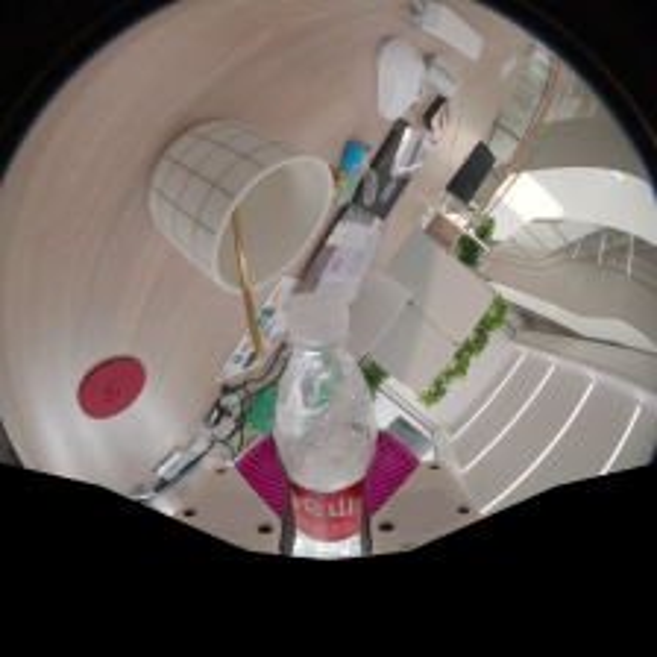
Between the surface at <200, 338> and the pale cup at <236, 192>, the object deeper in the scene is the surface at <200, 338>.
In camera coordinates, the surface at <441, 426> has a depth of five hundred seventy-six centimetres.
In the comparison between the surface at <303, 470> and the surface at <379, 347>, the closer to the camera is the surface at <303, 470>.
